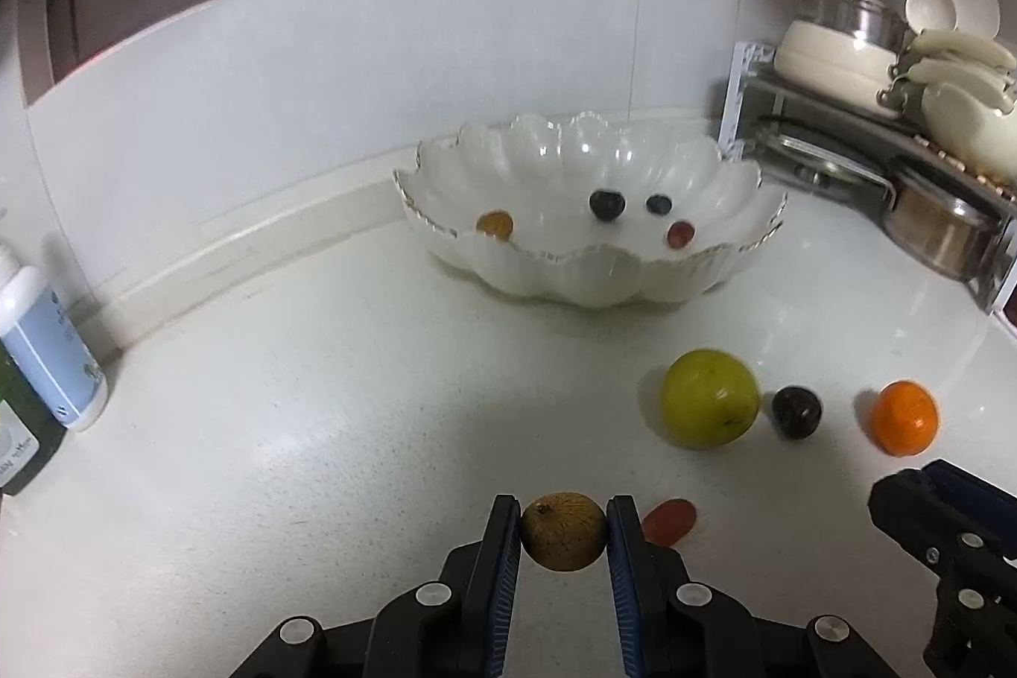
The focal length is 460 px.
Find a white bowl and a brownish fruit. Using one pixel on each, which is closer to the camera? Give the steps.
White bowl: at (536, 170), depth ≈ 39.4 cm
Brownish fruit: at (565, 530), depth ≈ 10.9 cm
Compare the depths: 10.9 < 39.4
Answer: brownish fruit
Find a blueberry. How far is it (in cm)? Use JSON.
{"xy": [797, 408], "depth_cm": 21.6}
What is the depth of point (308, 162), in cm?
30.8
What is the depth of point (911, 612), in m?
0.16
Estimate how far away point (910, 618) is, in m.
0.15
